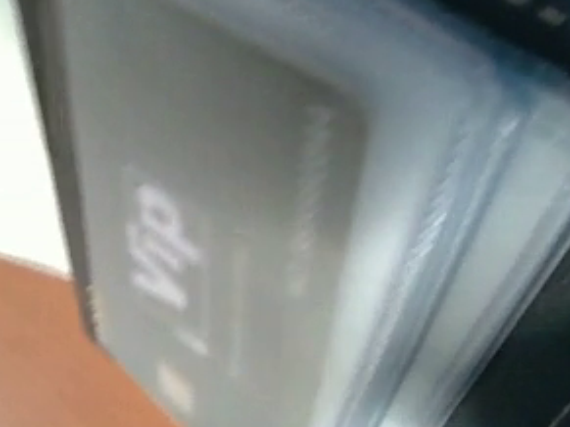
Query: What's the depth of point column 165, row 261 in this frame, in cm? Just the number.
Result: 10.9
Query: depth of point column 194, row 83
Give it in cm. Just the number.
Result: 8.3
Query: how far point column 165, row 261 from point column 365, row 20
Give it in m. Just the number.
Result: 0.055
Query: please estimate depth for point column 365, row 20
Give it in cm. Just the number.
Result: 6.5
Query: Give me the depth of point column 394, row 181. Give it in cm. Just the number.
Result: 7.1
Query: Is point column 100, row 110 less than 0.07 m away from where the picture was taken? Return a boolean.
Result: false
